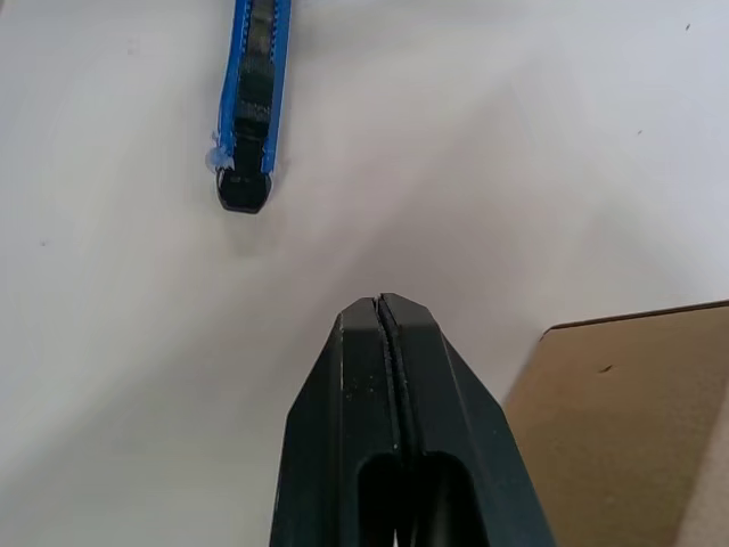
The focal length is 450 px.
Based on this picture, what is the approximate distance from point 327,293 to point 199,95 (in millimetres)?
64

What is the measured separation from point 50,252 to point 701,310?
152mm

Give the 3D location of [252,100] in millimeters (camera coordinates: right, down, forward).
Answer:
(-29, -48, 124)

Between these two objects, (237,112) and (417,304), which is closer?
(417,304)

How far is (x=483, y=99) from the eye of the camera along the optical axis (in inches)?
5.96

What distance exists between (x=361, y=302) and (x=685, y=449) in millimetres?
66

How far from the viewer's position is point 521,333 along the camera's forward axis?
5.46 inches

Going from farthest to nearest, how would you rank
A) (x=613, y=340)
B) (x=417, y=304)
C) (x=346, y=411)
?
(x=613, y=340) > (x=417, y=304) > (x=346, y=411)

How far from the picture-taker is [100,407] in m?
0.10

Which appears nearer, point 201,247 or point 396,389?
point 396,389

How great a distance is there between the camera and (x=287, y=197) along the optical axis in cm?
12.5

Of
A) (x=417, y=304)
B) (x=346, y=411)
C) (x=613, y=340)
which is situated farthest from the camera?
(x=613, y=340)

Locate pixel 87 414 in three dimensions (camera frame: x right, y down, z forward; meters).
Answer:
(-0.062, 0.032, 0.102)

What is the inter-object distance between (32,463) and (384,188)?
11.0 centimetres

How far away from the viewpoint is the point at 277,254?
12.1cm

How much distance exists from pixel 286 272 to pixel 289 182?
0.084 ft

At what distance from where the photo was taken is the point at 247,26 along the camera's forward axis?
12.7cm

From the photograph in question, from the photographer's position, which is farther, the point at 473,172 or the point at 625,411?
the point at 473,172

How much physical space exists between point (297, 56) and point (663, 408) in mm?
129

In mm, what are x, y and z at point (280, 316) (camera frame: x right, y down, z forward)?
(-20, 11, 118)

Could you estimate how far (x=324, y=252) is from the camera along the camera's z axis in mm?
126

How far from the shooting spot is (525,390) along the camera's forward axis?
0.13 meters

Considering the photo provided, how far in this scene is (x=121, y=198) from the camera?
0.11 meters
